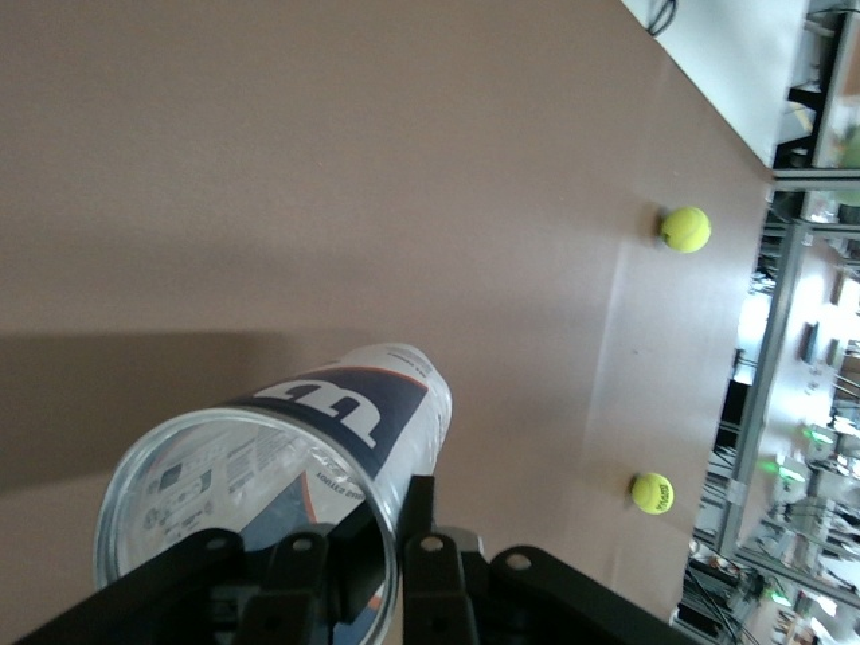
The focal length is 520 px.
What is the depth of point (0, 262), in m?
0.236
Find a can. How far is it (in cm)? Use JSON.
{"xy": [273, 462], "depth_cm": 18.7}
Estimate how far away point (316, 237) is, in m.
0.355
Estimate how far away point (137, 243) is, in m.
0.275
